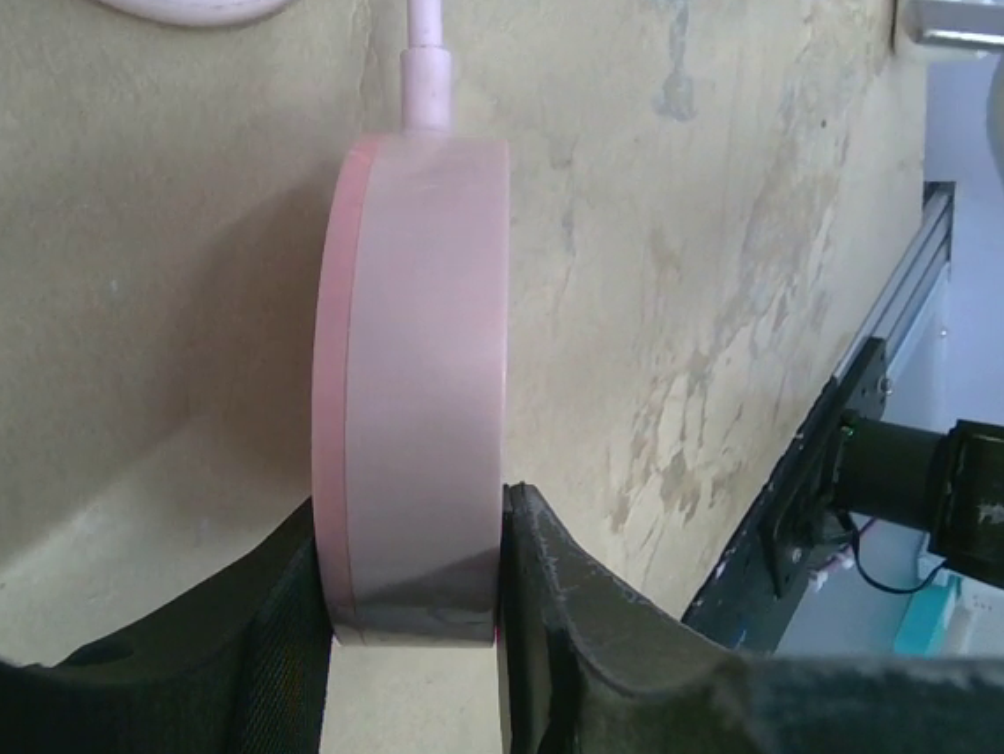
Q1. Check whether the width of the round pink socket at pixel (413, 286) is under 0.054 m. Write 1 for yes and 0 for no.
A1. 1

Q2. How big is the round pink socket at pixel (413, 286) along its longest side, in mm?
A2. about 84 mm

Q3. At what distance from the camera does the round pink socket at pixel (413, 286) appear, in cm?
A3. about 11.0 cm

